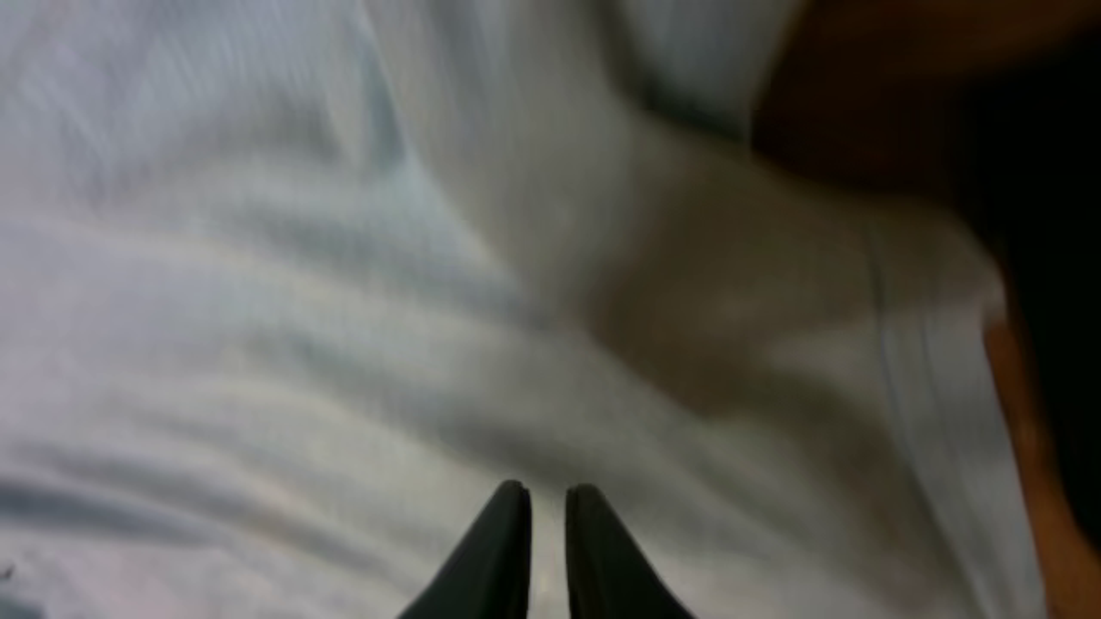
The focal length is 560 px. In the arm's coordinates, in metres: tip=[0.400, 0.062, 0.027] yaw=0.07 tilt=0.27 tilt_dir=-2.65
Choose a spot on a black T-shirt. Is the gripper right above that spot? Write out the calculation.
Black T-shirt: pixel (1050, 172)
Going straight down, the gripper lands at: (583, 390)
Offset right in the picture ≈ 0.066 m
Offset up in the picture ≈ 0.055 m
Picture right, in the arm's axes = (cos(yaw), sin(yaw)) = (cos(0.07), sin(0.07)) = (0.998, 0.070)
Picture up, in the arm's axes = (-sin(yaw), cos(yaw)) = (-0.070, 0.998)
Move = offset right × picture right + offset up × picture up = 0.066 × (0.998, 0.070) + 0.055 × (-0.070, 0.998) = (0.062, 0.060) m
Target = tip + move = (0.400, 0.062) + (0.062, 0.060) = (0.462, 0.122) m
Distance to move = √(0.062² + 0.060²) = 0.086 m
Lined up (within 0.02 m)? 0.086 ≥ 0.02, so no
